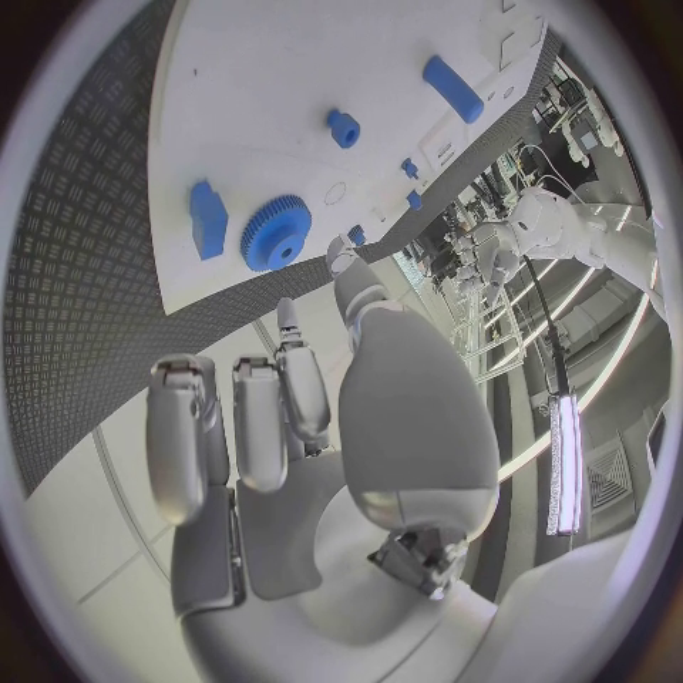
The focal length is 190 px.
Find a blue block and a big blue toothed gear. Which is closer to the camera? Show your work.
Blue block: at (209, 216), depth ≈ 6.5 cm
Big blue toothed gear: at (278, 231), depth ≈ 12.5 cm
Comparison: 6.5 < 12.5
Closer to the camera: blue block
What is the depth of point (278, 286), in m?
0.258
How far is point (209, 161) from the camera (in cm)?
6.3
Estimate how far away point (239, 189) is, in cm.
8.9
